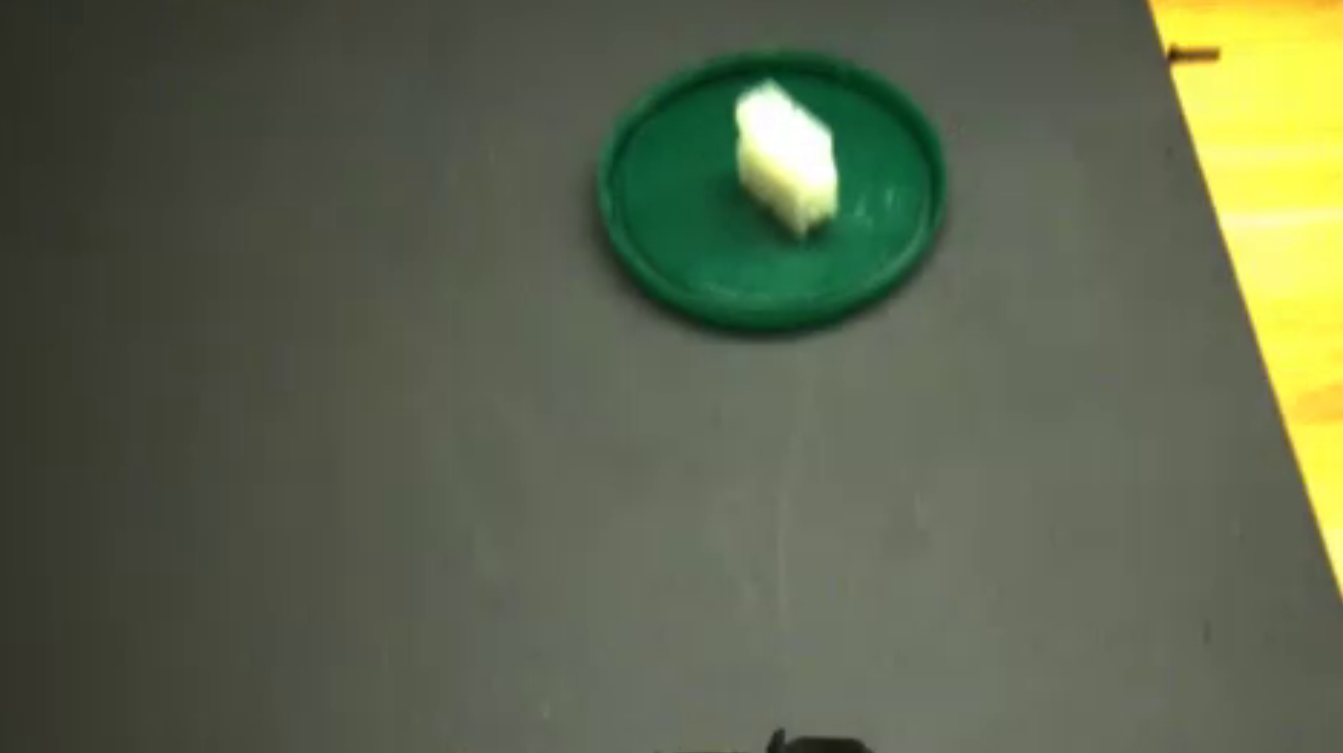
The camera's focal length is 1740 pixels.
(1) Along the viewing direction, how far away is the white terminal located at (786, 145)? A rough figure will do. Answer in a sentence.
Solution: Relative to the camera, the white terminal located at (786, 145) sits at a depth of 40 cm.
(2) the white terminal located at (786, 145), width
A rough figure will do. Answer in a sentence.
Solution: The breadth of the white terminal located at (786, 145) is about 3 cm.
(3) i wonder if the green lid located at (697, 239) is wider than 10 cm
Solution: no
